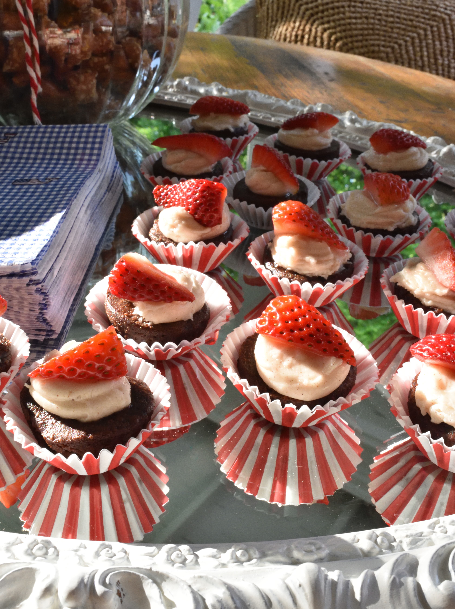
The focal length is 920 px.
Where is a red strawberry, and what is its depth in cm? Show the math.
Pixel: (303, 328)
Edge pixels: (265, 309), (354, 357)
Span in the image = √((354 − 265)² + (357 − 309)²) = 101 px
True span ≈ 3.4 cm
Depth = focal length × true span / span in the image = 920 × 3.4 / 101 = 31.0 cm
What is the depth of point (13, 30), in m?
0.415
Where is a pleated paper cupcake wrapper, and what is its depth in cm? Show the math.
Pixel: (290, 409)
Edge pixels: (227, 375), (369, 392)
Span in the image = √((369 − 227)² + (392 − 375)²) = 143 px
True span ≈ 4.9 cm
Depth = focal length × true span / span in the image = 920 × 4.9 / 143 = 31.5 cm
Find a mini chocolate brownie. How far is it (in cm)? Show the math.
Pixel: (91, 430)
Edge pixels: (32, 431), (150, 416)
Span in the image = √((150 − 32)² + (431 − 416)²) = 119 px
True span ≈ 3.7 cm
Depth = focal length × true span / span in the image = 920 × 3.7 / 119 = 28.6 cm
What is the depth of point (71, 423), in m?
0.288
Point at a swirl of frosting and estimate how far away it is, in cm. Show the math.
Pixel: (81, 397)
Edge pixels: (30, 394), (130, 398)
Span in the image = √((130 − 30)² + (398 − 394)²) = 100 px
True span ≈ 3.1 cm
Depth = focal length × true span / span in the image = 920 × 3.1 / 100 = 28.5 cm
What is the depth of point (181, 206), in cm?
39.2
